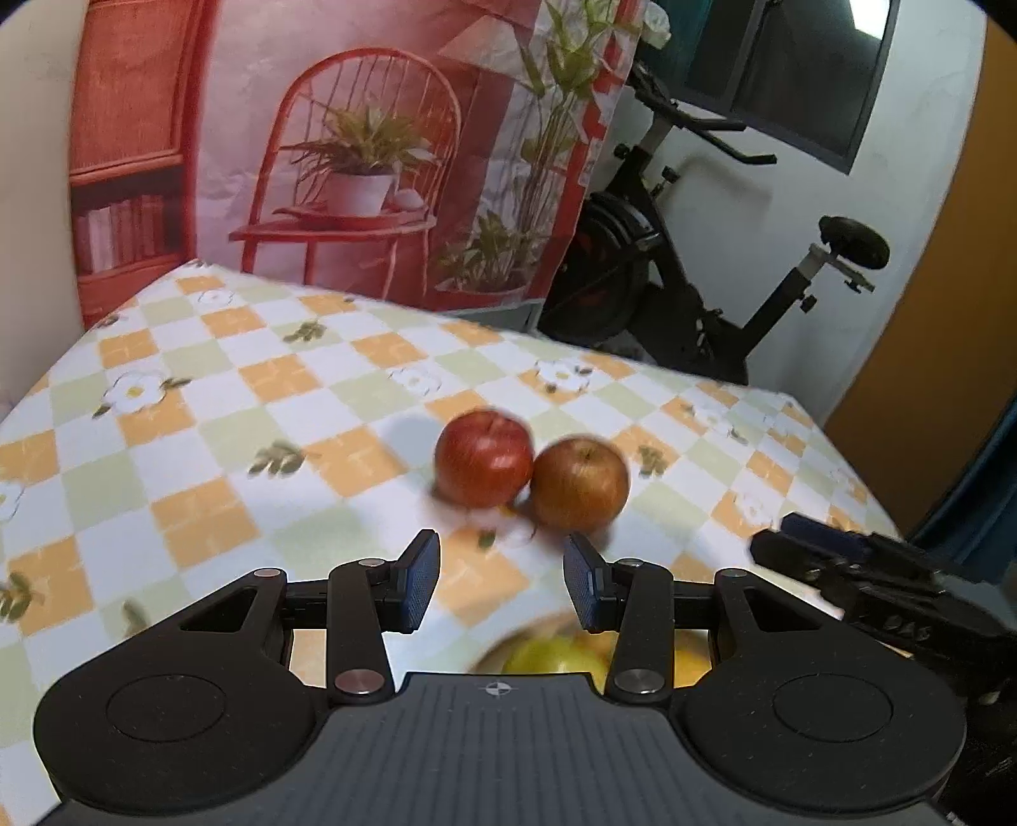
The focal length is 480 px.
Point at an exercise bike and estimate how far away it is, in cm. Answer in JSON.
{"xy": [674, 309], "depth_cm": 126.0}
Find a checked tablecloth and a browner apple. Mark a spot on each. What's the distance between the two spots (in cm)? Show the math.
Checked tablecloth: at (210, 407), depth: about 30.6 cm
Browner apple: at (579, 483), depth: about 27.9 cm
Gap across the image: about 26.5 cm
Depth gap = 30.6 - 27.9 = 2.7 cm
Distance = sqrt(gap across the image^2 + depth gap^2) = sqrt(26.5^2 + 2.7^2) = 26.6 cm
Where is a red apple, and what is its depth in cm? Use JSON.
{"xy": [484, 458], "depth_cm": 27.1}
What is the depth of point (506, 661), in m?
0.194
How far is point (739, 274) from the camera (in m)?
1.325
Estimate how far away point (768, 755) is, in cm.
4.0
